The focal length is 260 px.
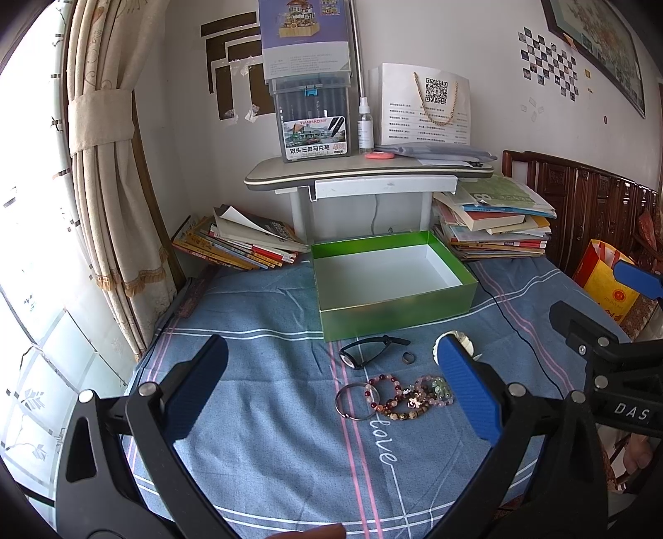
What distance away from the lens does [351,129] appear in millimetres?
498

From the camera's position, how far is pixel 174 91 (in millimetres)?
459

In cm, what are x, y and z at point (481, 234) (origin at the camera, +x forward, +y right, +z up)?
(50.3, 33.9, 6.6)

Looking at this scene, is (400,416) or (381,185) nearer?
(400,416)

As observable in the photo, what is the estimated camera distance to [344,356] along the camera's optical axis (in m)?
0.373

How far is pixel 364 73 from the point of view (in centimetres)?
50.3

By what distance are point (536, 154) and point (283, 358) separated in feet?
3.294

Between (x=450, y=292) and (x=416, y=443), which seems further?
(x=450, y=292)

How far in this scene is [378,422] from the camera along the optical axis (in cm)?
28.0

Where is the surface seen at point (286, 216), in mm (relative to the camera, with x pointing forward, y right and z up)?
(691, -124, 131)

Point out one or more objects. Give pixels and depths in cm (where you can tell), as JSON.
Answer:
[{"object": "small grey desk", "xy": [368, 174], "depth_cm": 38.5}, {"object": "black band", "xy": [373, 348]}, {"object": "thin metal bangle", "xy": [352, 402]}, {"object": "small dark ring", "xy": [407, 357]}, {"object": "open green box", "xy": [394, 285], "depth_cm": 51.2}]

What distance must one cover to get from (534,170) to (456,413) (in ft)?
2.837

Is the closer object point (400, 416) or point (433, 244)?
point (400, 416)

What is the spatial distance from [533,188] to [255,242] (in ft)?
3.091

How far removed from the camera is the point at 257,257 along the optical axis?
1.882 feet

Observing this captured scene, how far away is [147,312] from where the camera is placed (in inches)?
15.32

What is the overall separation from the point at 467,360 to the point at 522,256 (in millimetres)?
634

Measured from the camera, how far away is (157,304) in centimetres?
43.7
